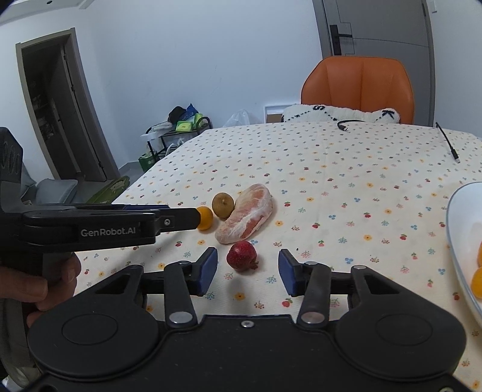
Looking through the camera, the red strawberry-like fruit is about 18 cm away.
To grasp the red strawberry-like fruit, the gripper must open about 3 cm.
